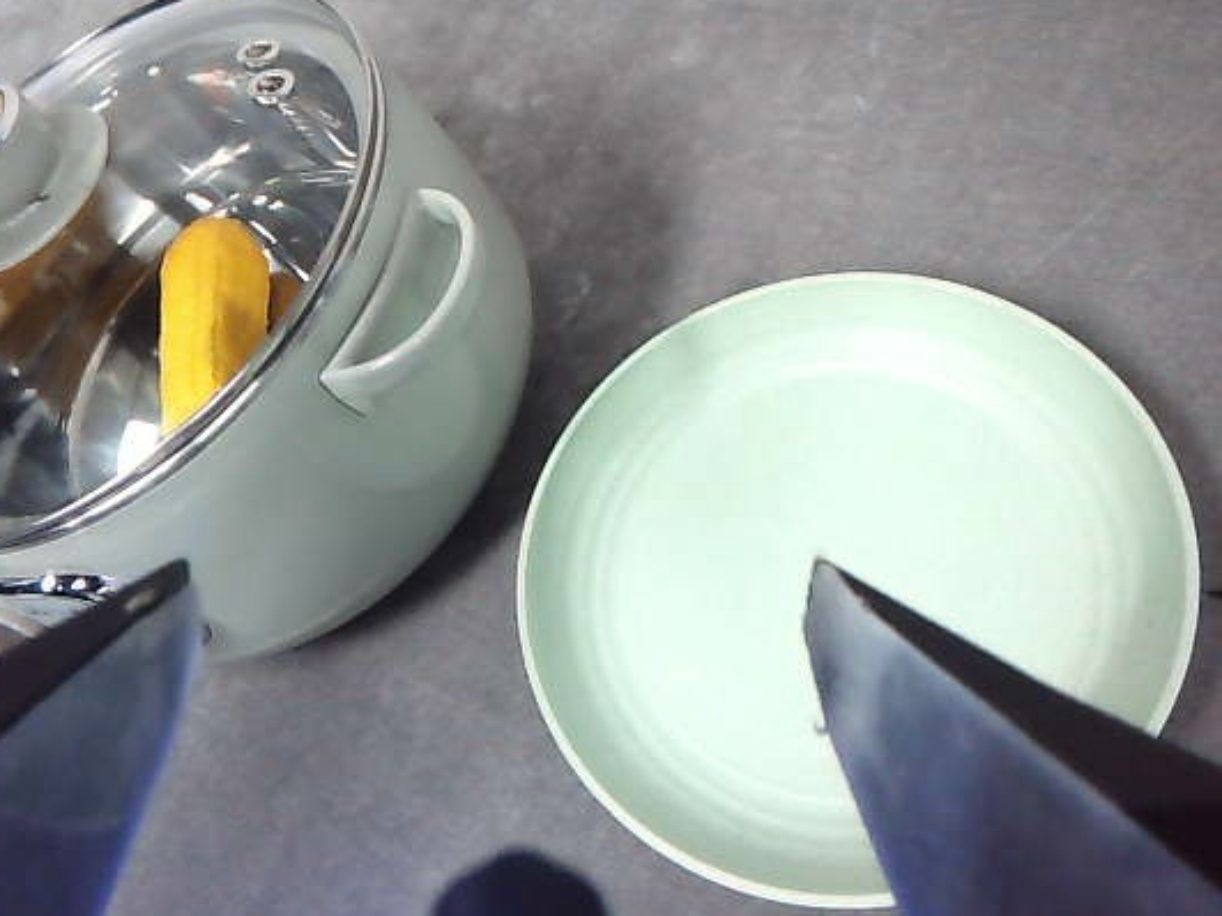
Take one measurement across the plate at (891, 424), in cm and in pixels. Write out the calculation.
True span ≈ 19.9 cm
Opposite edges: (564, 755), (1126, 391)
Span in the image = √((1126 − 564)² + (755 − 391)²) = 670 px
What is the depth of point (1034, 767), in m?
0.087
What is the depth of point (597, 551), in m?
0.373
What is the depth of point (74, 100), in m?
0.436
